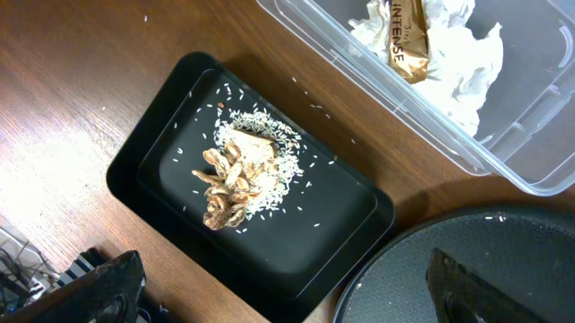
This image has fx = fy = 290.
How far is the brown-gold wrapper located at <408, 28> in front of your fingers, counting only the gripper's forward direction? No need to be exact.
0.23 metres
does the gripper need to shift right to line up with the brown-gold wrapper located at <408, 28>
yes
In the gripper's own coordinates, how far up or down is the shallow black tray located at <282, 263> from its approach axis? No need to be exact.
0.19 metres down
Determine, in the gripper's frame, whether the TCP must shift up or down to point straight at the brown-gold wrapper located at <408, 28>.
up
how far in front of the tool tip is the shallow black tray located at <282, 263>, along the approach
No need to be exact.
0.19 metres
